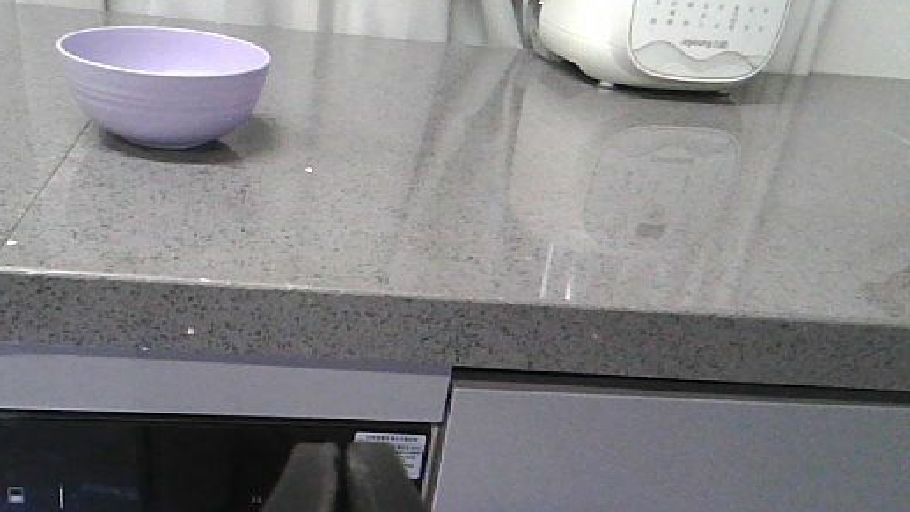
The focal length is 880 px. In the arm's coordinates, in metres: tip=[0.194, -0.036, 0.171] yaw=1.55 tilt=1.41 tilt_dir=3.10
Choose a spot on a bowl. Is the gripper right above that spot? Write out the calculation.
Bowl: pixel (161, 87)
Where the gripper would land: below the picture
Gap right in the picture ≈ -0.094 m
Gap up in the picture ≈ 0.415 m
Picture right, in the arm's axes = (cos(yaw), sin(yaw)) = (cos(1.55), sin(1.55)) = (0.021, 1.000)
Picture up, in the arm's axes = (-sin(yaw), cos(yaw)) = (-1.000, 0.021)
Move = gap right × picture right + gap up × picture up = -0.094 × (0.021, 1.000) + 0.415 × (-1.000, 0.021) = (-0.417, -0.085) m
New position = tip + move = (0.194, -0.036) + (-0.417, -0.085) = (-0.223, -0.121) m
Distance to move = √((-0.417)² + (-0.085)²) = 0.426 m
Lined up (within 0.02 m)? 0.426 ≥ 0.02, so no
